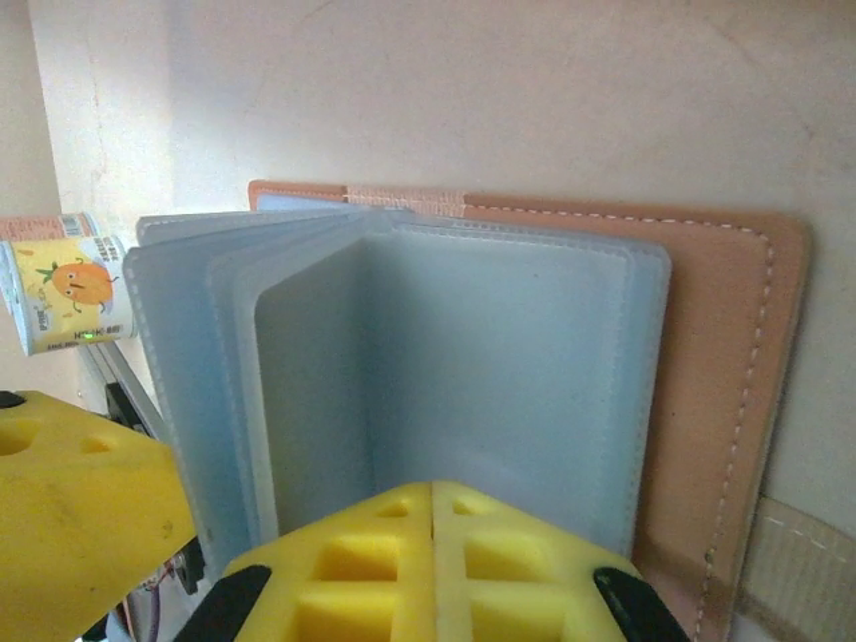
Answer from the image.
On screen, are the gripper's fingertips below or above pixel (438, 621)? Above
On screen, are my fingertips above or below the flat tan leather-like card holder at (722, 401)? Below
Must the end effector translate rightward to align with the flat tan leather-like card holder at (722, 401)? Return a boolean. True
